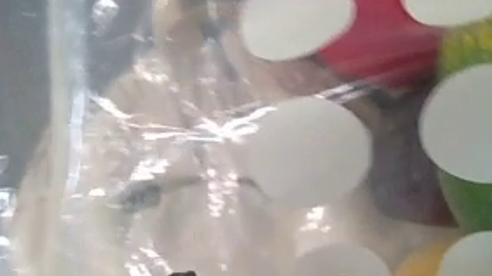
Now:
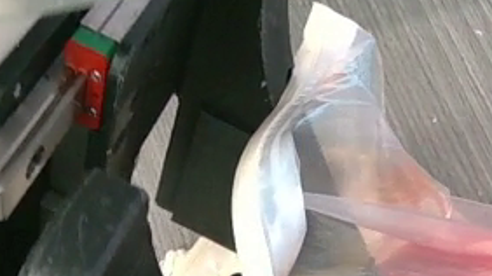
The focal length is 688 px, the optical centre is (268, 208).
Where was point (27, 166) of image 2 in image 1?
out of view
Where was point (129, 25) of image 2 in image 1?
out of view
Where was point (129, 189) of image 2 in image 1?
moved
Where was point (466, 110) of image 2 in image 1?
out of view
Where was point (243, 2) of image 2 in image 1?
out of view
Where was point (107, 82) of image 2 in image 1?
out of view
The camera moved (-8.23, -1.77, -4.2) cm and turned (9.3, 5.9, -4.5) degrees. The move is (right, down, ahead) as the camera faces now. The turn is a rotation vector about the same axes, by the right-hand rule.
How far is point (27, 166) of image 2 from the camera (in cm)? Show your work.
Same point in image 1: out of view, so can't triangulate
Depth ≈ 11.1 cm
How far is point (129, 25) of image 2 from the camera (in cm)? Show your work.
Same point in image 1: out of view, so can't triangulate
Depth ≈ 12.0 cm
